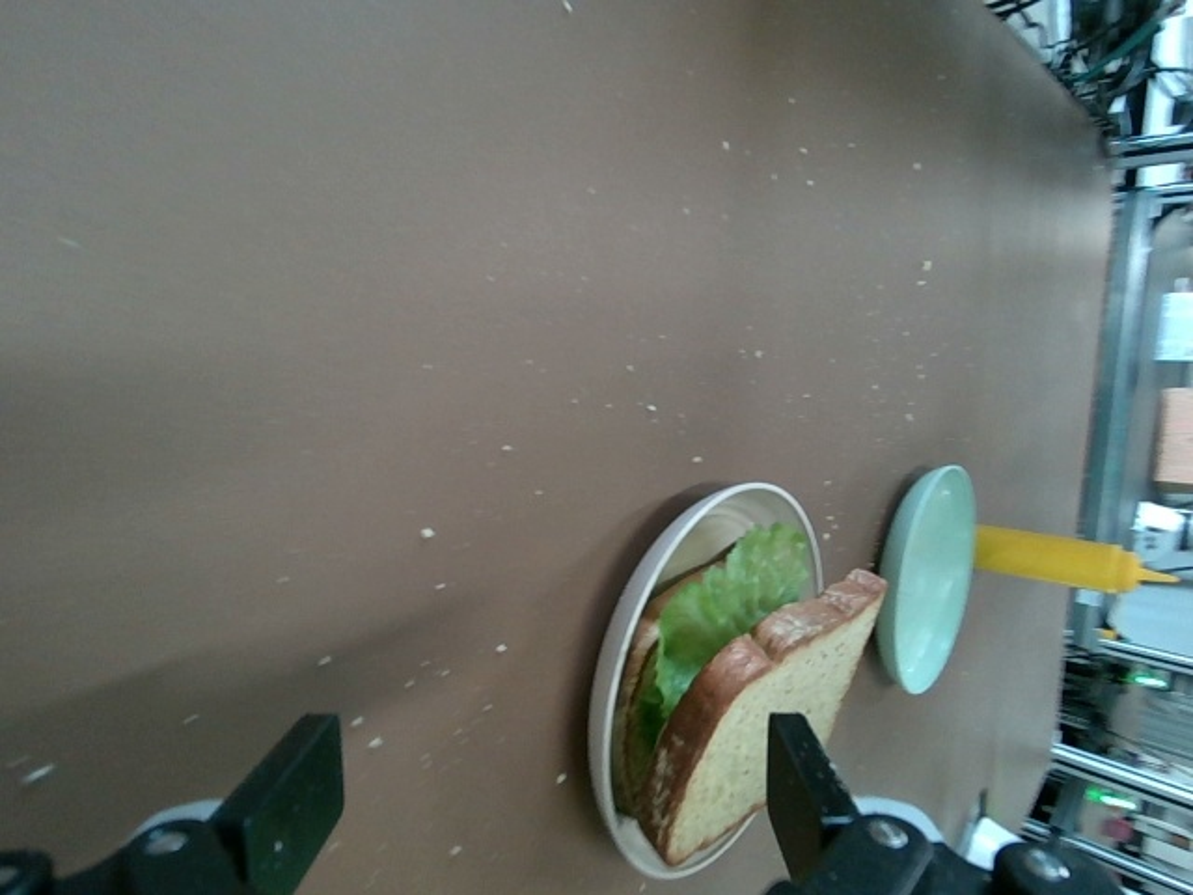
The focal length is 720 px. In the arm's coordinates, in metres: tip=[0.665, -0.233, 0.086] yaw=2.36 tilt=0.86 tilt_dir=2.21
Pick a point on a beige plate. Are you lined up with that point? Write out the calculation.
Beige plate: pixel (619, 644)
Spot straight below the gripper: (337, 616)
Offset right in the picture ~ 0.107 m
Offset up in the picture ~ -0.042 m
Picture right, in the arm's axes = (cos(yaw), sin(yaw)) = (cos(2.36), sin(2.36)) = (-0.710, 0.704)
Picture up, in the arm's axes = (-sin(yaw), cos(yaw)) = (-0.704, -0.710)
Move = offset right * picture right + offset up * picture up = 0.107 * (-0.710, 0.704) + (-0.042) * (-0.704, -0.710) = (-0.046, 0.105) m
New position = tip + move = (0.665, -0.233) + (-0.046, 0.105) = (0.619, -0.128) m
Length of the move = sqrt((-0.046)**2 + 0.105**2) = 0.115 m
Lined up (within 0.02 m)? 0.115 >= 0.02, so no
